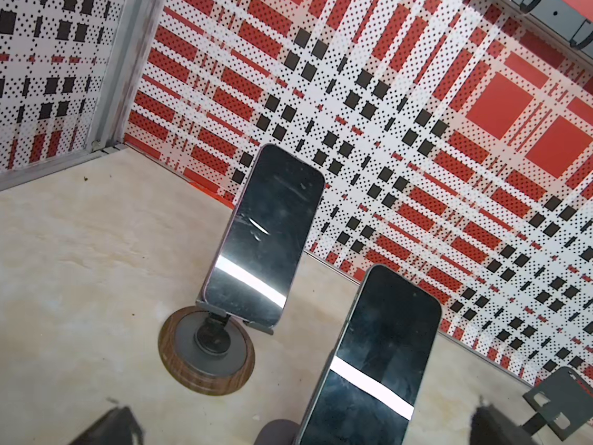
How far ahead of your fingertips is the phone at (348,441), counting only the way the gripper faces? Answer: Approximately 96 mm.
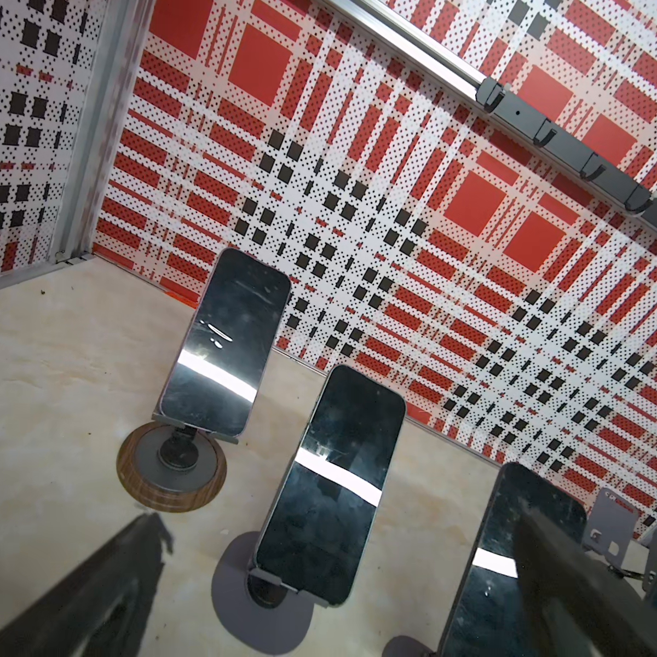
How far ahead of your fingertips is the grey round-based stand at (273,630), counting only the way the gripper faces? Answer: Approximately 85 mm.
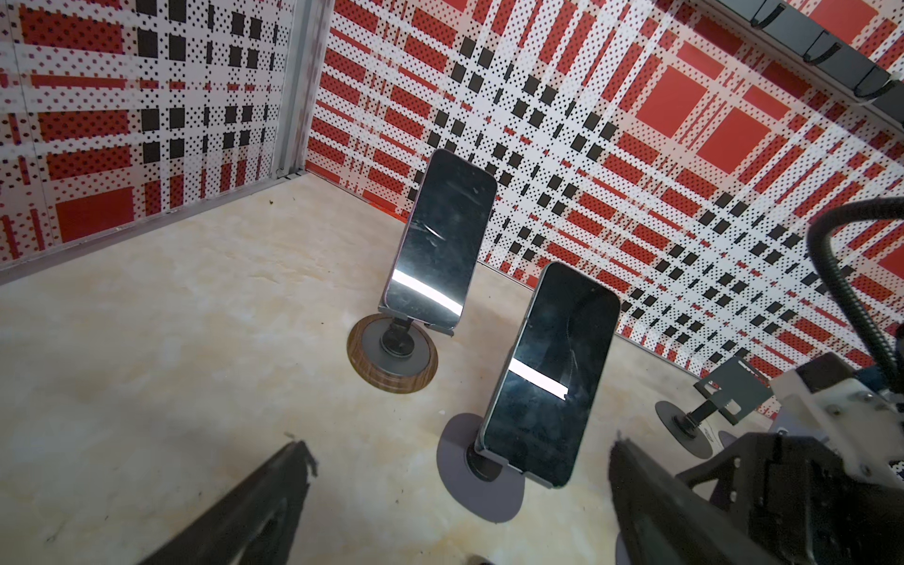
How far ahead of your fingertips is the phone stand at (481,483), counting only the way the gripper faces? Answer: Approximately 102 mm.
